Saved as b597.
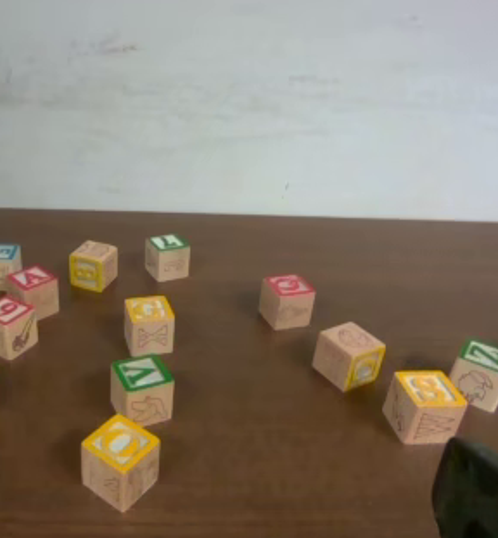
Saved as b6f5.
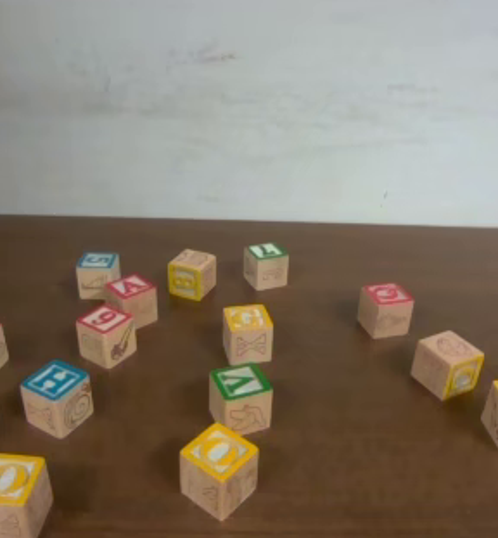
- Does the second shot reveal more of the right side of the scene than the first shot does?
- No
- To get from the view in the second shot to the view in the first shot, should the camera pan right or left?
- Right
